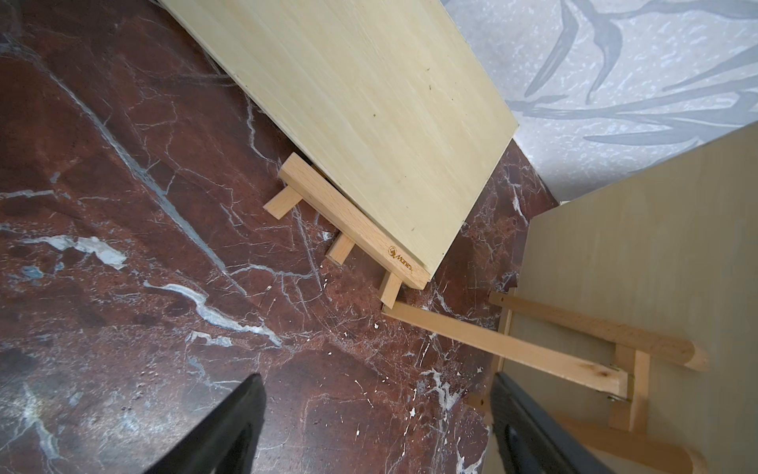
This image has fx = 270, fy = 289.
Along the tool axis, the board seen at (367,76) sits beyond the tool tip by 28.8 cm.
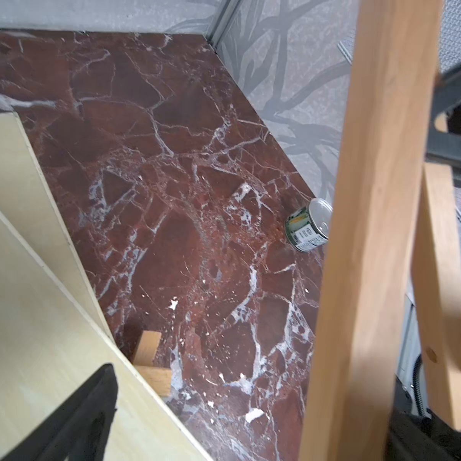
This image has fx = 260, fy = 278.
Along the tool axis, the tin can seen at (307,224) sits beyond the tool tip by 33.1 cm.
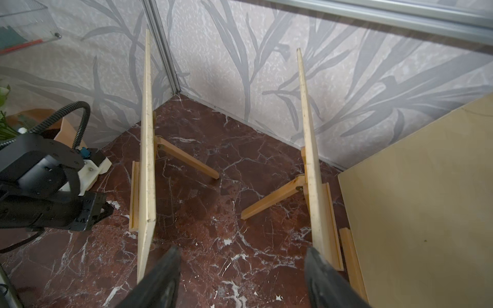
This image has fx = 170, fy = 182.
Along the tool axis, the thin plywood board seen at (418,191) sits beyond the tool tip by 19.4 cm.
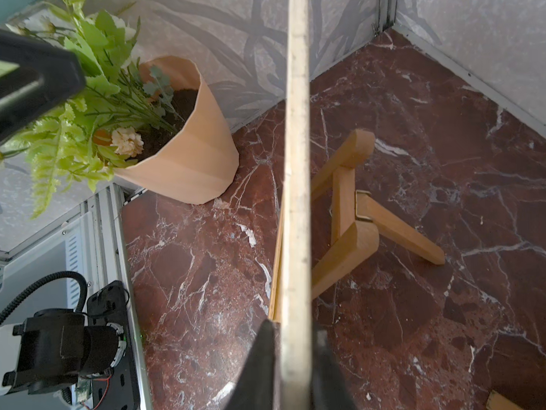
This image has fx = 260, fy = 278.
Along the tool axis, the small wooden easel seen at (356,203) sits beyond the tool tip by 11.9 cm.
